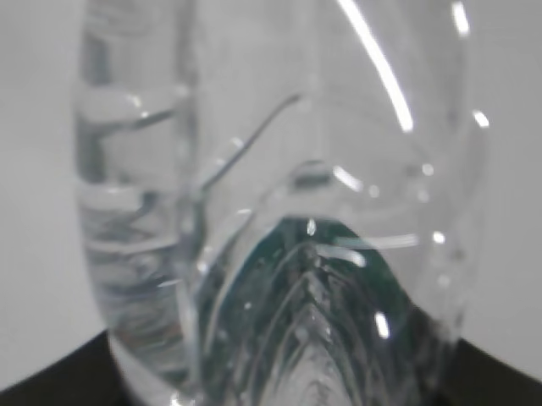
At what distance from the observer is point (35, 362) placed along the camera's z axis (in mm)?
369

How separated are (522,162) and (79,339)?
425 mm

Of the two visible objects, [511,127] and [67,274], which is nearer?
[511,127]

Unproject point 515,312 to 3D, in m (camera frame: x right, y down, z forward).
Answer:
(0.169, 0.087, 0.292)

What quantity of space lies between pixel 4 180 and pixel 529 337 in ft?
1.310

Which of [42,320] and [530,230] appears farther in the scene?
[42,320]

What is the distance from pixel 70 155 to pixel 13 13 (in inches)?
4.84

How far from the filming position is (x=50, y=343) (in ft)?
1.264

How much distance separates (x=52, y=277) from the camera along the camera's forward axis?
0.381 metres

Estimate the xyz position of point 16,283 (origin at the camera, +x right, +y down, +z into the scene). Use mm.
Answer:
(-211, 79, 344)

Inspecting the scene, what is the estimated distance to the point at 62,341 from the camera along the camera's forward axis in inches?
15.69

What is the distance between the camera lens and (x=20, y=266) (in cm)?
34.7

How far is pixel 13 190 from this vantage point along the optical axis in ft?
1.095

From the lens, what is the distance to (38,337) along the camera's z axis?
372 millimetres

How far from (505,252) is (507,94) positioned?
0.112 m

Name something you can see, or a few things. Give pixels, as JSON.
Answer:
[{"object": "bottle", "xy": [279, 211]}]

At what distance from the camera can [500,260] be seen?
0.297 metres
